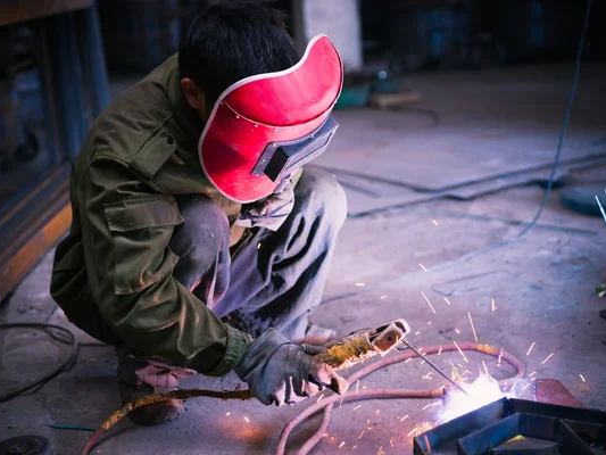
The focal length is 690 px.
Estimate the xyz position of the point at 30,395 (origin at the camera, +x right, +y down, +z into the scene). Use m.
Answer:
(-0.93, 0.57, 2.37)

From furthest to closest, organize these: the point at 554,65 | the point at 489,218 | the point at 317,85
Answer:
1. the point at 554,65
2. the point at 489,218
3. the point at 317,85

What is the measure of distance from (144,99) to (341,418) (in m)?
1.12

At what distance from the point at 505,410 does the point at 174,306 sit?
2.96 feet

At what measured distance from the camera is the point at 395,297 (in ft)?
9.68

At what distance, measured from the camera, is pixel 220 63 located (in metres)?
1.76

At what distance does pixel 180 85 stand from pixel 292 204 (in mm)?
577

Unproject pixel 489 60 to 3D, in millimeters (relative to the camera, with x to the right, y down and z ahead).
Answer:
(2758, -2463, 10213)

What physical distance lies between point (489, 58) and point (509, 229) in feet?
23.5

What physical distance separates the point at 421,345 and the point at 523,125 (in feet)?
13.5

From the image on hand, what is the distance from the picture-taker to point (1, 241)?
344 centimetres

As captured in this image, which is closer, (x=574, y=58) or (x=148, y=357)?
(x=148, y=357)

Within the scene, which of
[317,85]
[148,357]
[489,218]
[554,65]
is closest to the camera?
[317,85]

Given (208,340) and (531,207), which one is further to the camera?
(531,207)

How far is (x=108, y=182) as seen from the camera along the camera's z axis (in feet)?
5.92

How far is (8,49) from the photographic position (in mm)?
5360

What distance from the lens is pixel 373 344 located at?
1.71 meters

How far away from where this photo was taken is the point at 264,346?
1.83 m

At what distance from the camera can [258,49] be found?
1780 mm

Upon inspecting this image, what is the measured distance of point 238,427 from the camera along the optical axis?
7.02 feet

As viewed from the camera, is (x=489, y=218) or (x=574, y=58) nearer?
(x=489, y=218)

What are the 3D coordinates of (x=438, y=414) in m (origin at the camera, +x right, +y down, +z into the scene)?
(0.41, 0.57, 2.10)

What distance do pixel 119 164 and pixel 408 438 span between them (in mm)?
1119
